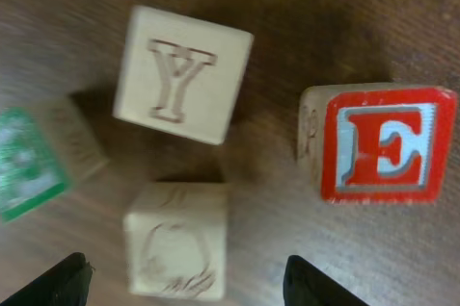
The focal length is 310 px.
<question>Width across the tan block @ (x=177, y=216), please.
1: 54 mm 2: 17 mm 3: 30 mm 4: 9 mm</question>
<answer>3</answer>
